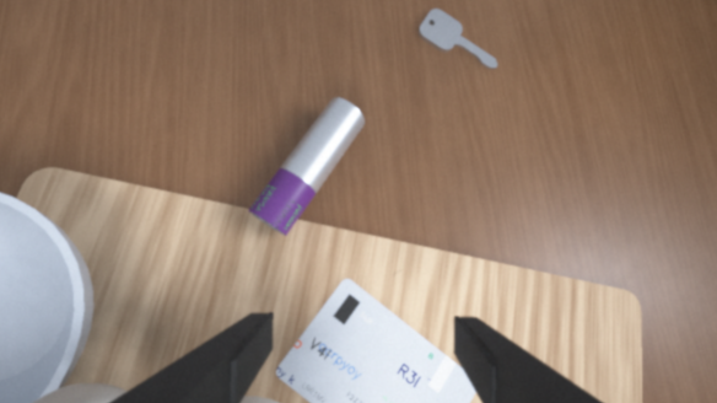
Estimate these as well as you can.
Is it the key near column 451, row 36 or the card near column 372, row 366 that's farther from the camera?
key
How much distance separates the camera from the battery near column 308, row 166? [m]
0.150
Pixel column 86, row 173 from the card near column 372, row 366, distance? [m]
0.163
